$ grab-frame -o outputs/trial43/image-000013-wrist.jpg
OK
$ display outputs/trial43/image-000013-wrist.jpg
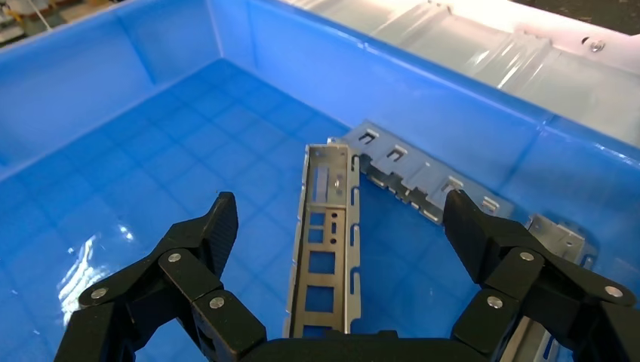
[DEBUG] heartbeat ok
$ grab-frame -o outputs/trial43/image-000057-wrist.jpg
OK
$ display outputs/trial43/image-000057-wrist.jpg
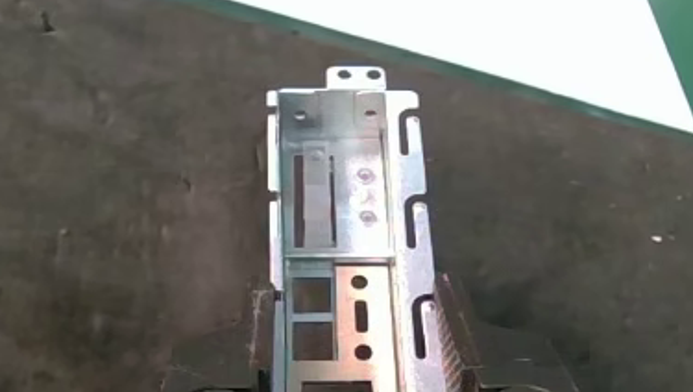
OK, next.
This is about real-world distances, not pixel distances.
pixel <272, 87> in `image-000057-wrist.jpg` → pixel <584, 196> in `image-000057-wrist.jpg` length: 0.110 metres
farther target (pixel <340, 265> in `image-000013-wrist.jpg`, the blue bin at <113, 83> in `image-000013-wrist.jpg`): the blue bin at <113, 83> in `image-000013-wrist.jpg`
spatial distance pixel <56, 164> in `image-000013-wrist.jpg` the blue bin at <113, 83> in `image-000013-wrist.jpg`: 0.076 metres
